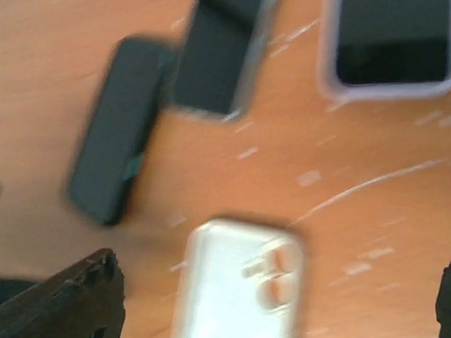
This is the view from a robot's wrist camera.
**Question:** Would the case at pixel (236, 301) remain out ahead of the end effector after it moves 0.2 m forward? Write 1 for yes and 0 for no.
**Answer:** 0

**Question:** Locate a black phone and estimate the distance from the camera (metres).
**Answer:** (230, 17), 0.283 m

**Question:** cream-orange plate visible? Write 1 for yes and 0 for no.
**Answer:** 0

